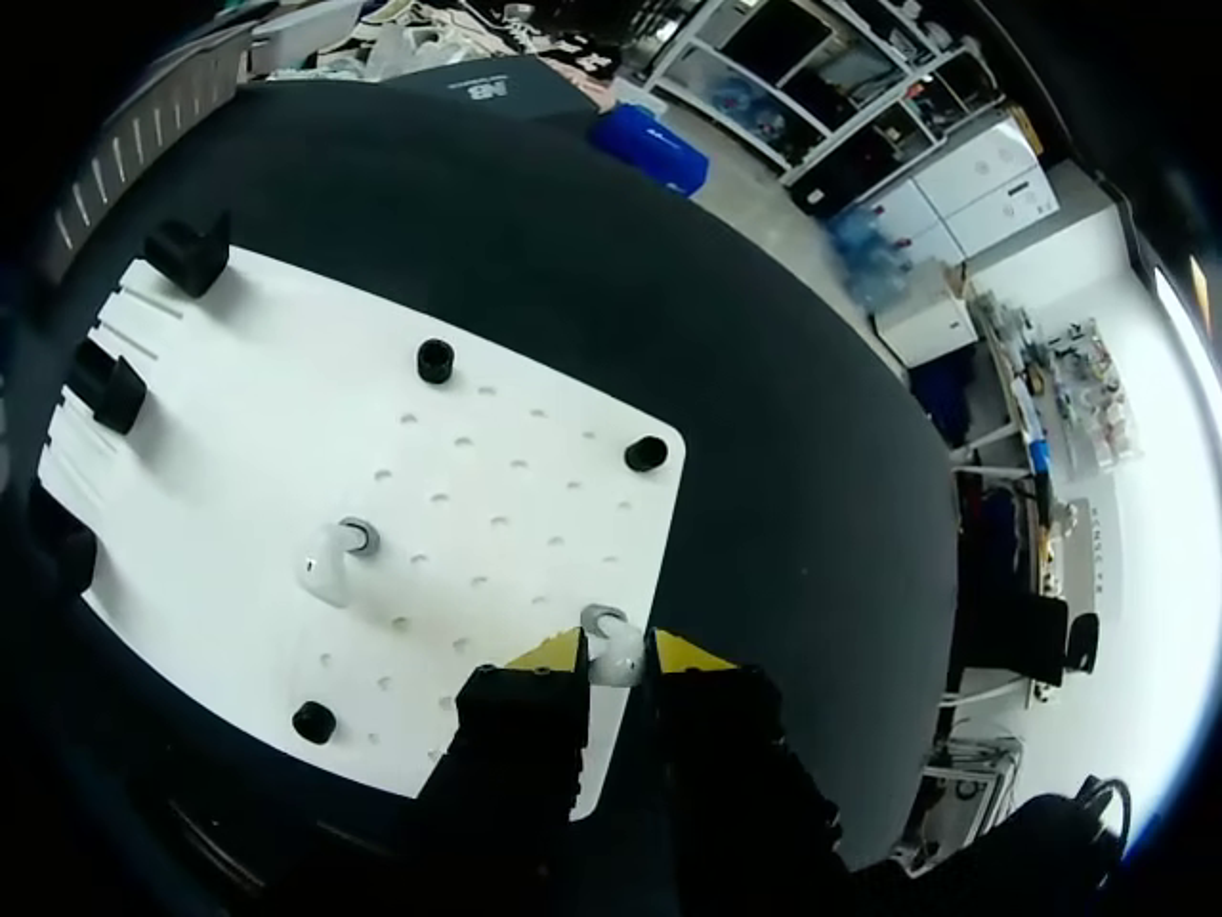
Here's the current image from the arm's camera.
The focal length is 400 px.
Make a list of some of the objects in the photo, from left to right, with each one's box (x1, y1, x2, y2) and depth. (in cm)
- black cylindrical knob: [418, 338, 454, 384]; 11.6 cm
- blue plastic bin: [588, 105, 708, 197]; 77.7 cm
- black cylindrical knob: [624, 436, 668, 472]; 14.2 cm
- white box: [873, 180, 939, 243]; 177.1 cm
- white box: [874, 262, 978, 369]; 169.7 cm

